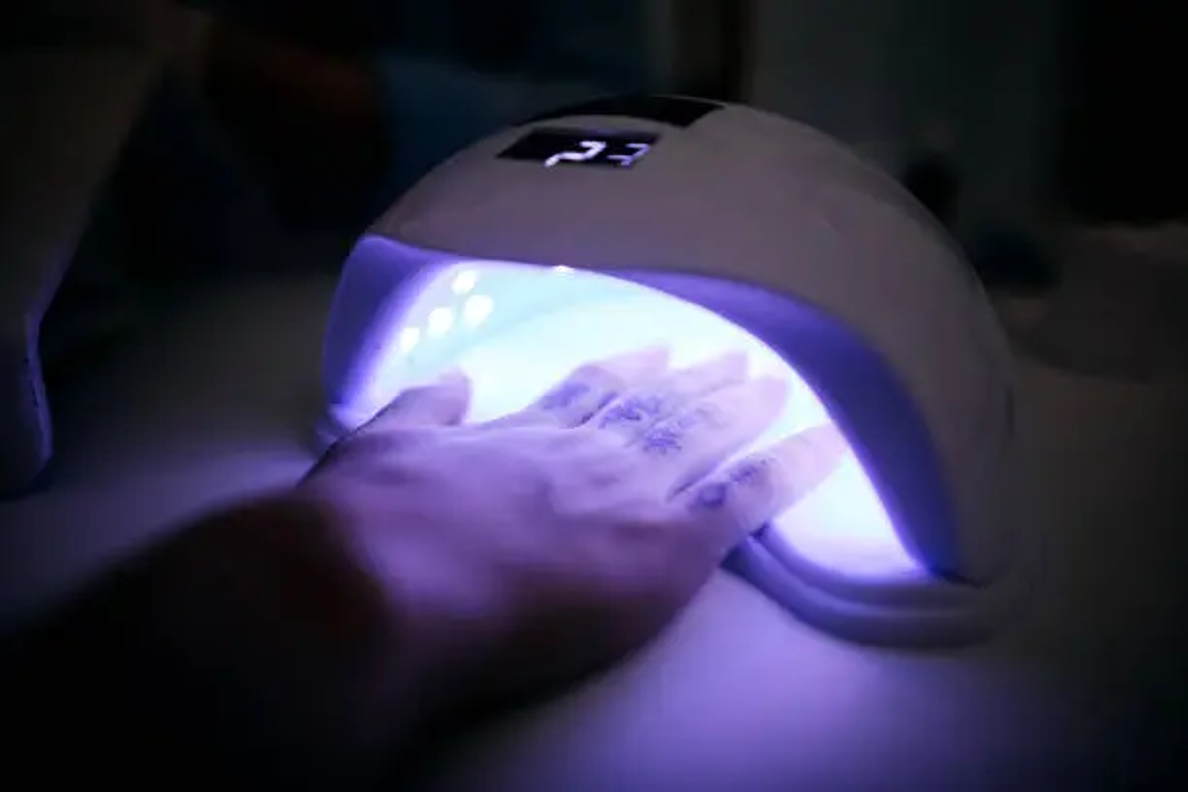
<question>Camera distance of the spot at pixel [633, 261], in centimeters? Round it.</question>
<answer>47 cm</answer>
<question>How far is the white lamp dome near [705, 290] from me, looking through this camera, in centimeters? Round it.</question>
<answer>48 cm</answer>
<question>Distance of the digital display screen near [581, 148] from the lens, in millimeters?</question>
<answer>524 mm</answer>
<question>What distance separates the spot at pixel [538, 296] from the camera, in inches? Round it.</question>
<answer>26 in</answer>
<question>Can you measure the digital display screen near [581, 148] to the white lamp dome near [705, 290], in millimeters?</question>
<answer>73 mm</answer>
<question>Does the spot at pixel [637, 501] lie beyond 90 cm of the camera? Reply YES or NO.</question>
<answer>NO</answer>
